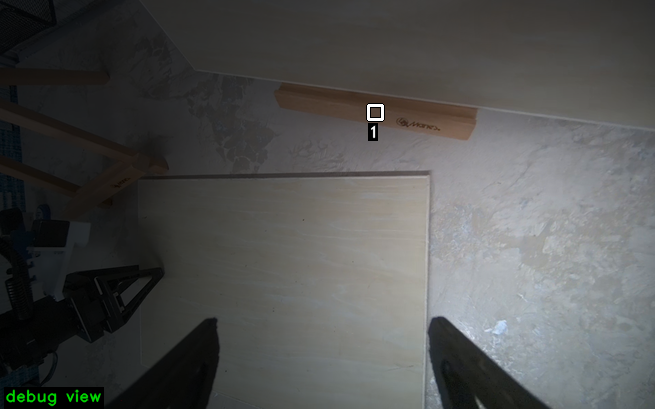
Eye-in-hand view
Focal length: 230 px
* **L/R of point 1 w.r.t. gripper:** Right
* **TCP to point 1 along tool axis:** 16.2 centimetres
